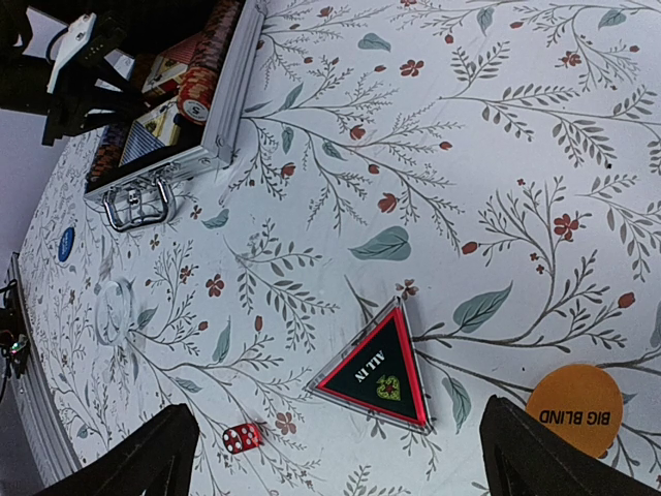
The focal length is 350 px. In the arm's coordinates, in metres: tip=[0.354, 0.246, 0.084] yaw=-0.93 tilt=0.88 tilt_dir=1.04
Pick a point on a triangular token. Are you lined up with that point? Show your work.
Triangular token: at (373, 377)
Spot straight below the gripper: (402, 400)
Error right in the image ≈ -0.015 m
Error up in the image ≈ 0.012 m
Image right, in the arm's axes = (cos(yaw), sin(yaw)) = (cos(-0.93), sin(-0.93)) = (0.598, -0.802)
Image up, in the arm's axes = (-sin(yaw), cos(yaw)) = (0.802, 0.598)
Move = error right * image right + error up * image up = -0.015 * (0.598, -0.802) + 0.012 * (0.802, 0.598) = (0.001, 0.019) m
New position = tip + move = (0.354, 0.246) + (0.001, 0.019) = (0.355, 0.265) m
Length of the move = sqrt(0.001^2 + 0.019^2) = 0.019 m
Lined up (within 0.02 m)? 0.019 < 0.02, so yes
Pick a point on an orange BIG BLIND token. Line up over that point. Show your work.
Orange BIG BLIND token: at (576, 402)
Spot straight below the gripper: (402, 400)
Error right in the image ≈ 0.082 m
Error up in the image ≈ -0.010 m
Image right, in the arm's axes = (cos(yaw), sin(yaw)) = (cos(-0.93), sin(-0.93)) = (0.598, -0.802)
Image up, in the arm's axes = (-sin(yaw), cos(yaw)) = (0.802, 0.598)
Move = error right * image right + error up * image up = 0.082 * (0.598, -0.802) + (-0.010) * (0.802, 0.598) = (0.041, -0.072) m
New position = tip + move = (0.354, 0.246) + (0.041, -0.072) = (0.395, 0.174) m
Length of the move = sqrt(0.041^2 + (-0.072)^2) = 0.083 m
Lined up to begin with (within 0.02 m)? 0.083 >= 0.02, so no
